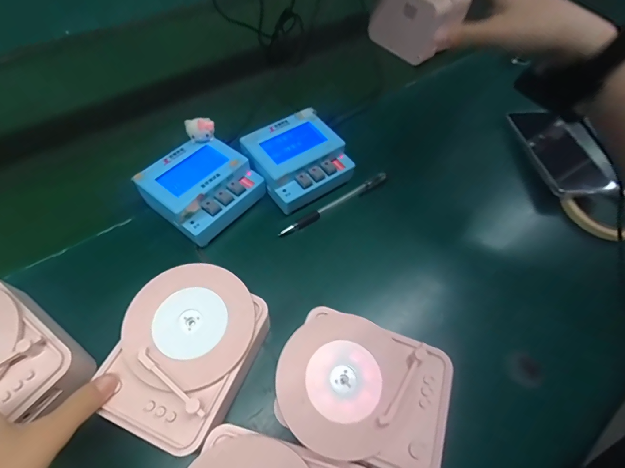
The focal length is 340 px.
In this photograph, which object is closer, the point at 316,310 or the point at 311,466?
the point at 311,466

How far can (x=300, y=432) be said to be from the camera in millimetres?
238

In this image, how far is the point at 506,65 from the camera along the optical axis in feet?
1.122

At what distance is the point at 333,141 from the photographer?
39.3 centimetres

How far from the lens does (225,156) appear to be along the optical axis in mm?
377

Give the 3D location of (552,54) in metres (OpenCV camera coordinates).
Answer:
(0.210, -0.157, 0.295)

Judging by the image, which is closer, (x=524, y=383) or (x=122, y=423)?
(x=122, y=423)

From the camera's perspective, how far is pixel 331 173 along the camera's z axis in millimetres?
390

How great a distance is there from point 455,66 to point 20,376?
529 millimetres

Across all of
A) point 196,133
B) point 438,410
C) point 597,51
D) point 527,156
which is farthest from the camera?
point 527,156

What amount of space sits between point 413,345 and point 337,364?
6.7 cm

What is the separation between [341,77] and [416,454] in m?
0.526

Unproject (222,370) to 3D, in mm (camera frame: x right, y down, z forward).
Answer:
(-87, 132, 327)

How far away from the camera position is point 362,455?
0.236 meters

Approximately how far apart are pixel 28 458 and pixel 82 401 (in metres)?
0.042

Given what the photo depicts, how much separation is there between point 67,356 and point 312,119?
33.8 cm

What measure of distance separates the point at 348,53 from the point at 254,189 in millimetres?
312

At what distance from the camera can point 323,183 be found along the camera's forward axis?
38.7 centimetres

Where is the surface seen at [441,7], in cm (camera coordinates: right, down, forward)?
(21.4, -37.6, 55.9)

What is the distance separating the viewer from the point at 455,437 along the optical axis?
390 mm

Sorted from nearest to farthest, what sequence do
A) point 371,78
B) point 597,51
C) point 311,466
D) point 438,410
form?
1. point 311,466
2. point 438,410
3. point 597,51
4. point 371,78

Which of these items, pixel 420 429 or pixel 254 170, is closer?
pixel 420 429

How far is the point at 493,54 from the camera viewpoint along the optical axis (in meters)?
0.338
